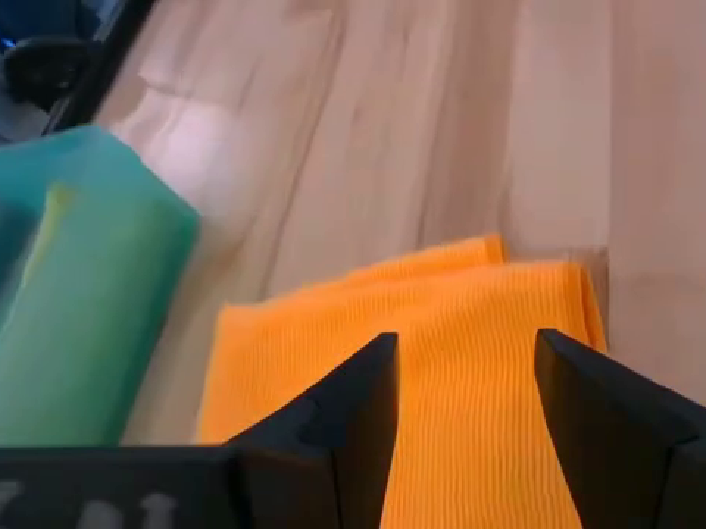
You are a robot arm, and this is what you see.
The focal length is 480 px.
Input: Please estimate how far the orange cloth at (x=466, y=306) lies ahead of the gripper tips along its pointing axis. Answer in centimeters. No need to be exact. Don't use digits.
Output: Six centimetres
